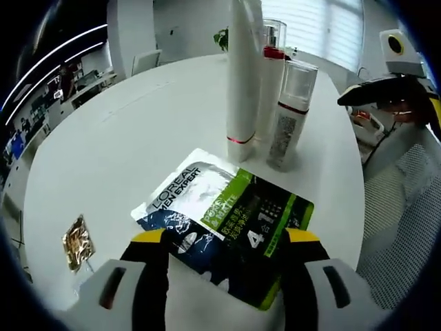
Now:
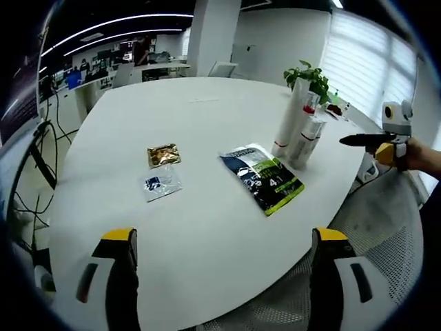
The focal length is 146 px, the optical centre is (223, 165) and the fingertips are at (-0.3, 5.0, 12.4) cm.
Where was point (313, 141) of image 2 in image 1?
[307, 112]
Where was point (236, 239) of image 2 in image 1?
out of view
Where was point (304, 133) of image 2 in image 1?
[284, 101]
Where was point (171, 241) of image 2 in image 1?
out of view
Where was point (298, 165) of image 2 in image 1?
[287, 162]
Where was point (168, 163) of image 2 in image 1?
[85, 259]
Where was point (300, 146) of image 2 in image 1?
[284, 130]
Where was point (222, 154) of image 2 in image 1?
[139, 213]
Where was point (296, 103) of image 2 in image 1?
[249, 44]
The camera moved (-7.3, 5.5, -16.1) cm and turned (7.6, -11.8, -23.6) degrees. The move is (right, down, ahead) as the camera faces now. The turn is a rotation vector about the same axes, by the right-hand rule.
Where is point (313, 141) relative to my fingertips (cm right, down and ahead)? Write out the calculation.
Match in image 1: (307, 112)
Lens distortion: too large to triangulate
Depth by eye: about 26.6 cm
Right of the camera: about 19.2 cm
Down from the camera: about -5.0 cm
Offset = (right, down, depth) - fingertips = (19.2, -5.0, 26.6) - (-0.3, 5.0, 12.4) = (19.5, -10.0, 14.2) cm
If I closed now, would that point be between the fingertips? no
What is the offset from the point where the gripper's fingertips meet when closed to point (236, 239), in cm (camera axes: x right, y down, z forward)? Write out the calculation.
Match in image 1: out of view, so can't triangulate
Depth by eye: about 17.9 cm
Right of the camera: about 1.7 cm
Down from the camera: about 10.1 cm
Offset = (right, down, depth) - fingertips = (1.7, 10.1, 17.9) - (-0.3, 5.0, 12.4) = (2.0, 5.1, 5.5) cm
If I closed now, would that point be between the fingertips? no
